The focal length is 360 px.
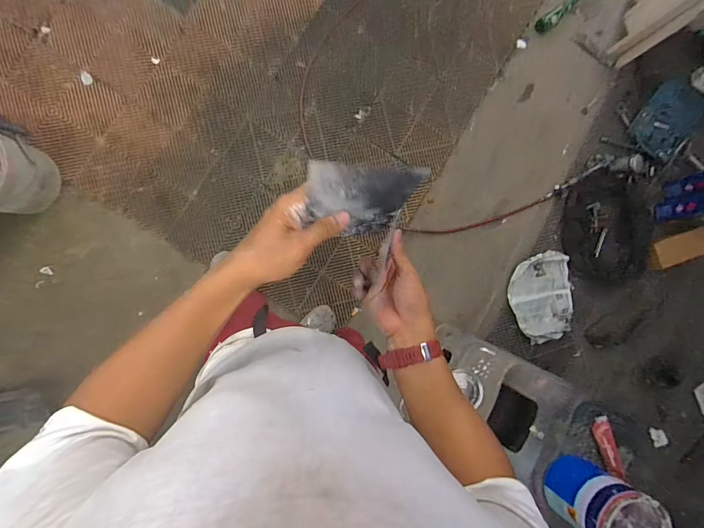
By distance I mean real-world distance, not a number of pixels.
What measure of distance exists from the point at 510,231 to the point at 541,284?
0.270 m

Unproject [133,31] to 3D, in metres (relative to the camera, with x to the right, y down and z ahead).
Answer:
(-0.857, -0.912, 1.426)

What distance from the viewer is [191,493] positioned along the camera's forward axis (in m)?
0.217

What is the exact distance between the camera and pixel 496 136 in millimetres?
1633

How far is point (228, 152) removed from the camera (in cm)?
146.4

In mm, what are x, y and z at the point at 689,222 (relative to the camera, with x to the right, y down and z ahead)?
(1559, -187, 1725)

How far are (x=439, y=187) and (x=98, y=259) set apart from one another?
4.801ft

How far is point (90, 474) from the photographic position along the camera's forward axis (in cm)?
25.9

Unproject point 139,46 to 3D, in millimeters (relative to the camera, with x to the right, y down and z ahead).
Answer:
(-841, -859, 1433)

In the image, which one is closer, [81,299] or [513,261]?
[81,299]

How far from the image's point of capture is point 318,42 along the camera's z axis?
1.541 m

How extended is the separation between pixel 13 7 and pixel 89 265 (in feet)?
3.343

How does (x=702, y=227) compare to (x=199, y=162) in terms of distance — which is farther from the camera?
(x=702, y=227)

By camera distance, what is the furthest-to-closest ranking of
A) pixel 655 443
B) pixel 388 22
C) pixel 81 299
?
pixel 655 443, pixel 388 22, pixel 81 299

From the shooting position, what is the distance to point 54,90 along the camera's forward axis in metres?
1.381

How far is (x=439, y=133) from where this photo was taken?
160.6 cm

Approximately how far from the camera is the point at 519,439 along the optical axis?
1225mm

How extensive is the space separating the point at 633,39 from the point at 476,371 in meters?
1.585

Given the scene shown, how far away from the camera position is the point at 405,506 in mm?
251

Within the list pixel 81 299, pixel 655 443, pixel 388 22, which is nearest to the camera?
pixel 81 299

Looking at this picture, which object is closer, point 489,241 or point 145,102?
point 145,102

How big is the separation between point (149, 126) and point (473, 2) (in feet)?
4.858

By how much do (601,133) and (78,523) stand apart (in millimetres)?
2113
